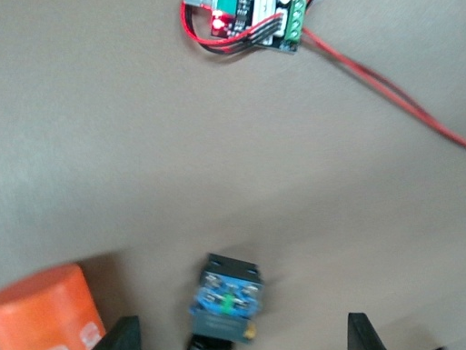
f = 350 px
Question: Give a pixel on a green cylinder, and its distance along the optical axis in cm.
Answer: No green cylinder in view, so I can't say.

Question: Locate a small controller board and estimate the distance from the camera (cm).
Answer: x=247, y=13, 18.5 cm

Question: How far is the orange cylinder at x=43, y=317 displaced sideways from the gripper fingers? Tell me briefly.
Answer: Maybe 10.3 cm left.

